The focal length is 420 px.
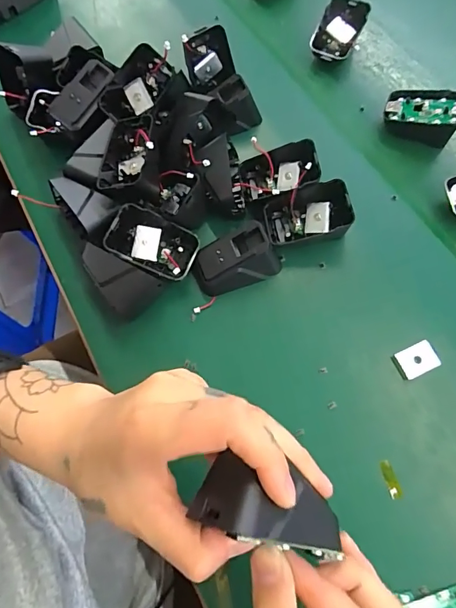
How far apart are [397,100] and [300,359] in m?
0.27

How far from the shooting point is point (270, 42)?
46.8 centimetres

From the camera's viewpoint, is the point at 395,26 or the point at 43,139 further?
the point at 395,26

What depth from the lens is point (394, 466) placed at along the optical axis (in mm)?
304

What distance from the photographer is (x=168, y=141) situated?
1.199 feet

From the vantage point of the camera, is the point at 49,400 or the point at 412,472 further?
the point at 412,472

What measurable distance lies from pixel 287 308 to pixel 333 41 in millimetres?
299

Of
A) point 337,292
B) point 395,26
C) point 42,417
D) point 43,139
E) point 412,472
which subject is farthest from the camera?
point 395,26

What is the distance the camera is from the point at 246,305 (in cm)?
34.6

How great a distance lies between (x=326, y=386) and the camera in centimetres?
32.3

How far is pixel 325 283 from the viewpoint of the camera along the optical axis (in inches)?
13.63

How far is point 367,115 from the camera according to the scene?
40.8 cm

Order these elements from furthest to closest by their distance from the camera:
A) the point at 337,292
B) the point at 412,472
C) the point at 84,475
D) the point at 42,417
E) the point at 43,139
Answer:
the point at 43,139, the point at 337,292, the point at 412,472, the point at 42,417, the point at 84,475

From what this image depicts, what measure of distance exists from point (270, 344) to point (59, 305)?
0.75m

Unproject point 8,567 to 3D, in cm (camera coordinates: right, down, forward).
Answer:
(-14.3, 17.0, 29.9)

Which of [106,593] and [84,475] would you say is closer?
[84,475]

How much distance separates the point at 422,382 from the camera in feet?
1.05

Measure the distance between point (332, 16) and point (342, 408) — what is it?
0.39 m

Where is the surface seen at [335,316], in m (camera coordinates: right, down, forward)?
(0.086, 0.008, 0.337)

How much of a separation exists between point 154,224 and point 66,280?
89 mm

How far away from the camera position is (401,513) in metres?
0.29

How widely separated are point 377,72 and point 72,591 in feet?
1.76

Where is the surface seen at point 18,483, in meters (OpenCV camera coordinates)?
(-0.154, 0.130, 0.329)
